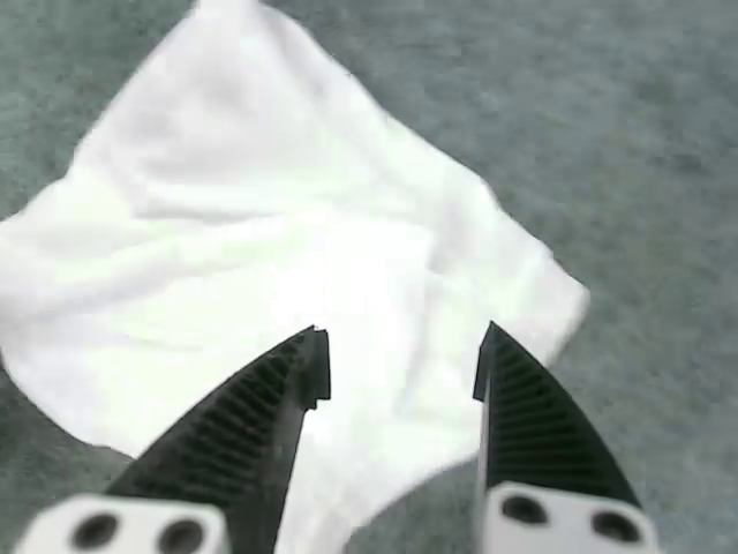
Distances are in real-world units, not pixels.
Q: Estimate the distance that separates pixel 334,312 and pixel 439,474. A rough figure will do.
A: 87 mm.
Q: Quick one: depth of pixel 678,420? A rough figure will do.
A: 229 mm.
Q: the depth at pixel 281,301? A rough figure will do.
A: 204 mm.
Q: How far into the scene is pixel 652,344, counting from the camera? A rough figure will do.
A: 220 mm.
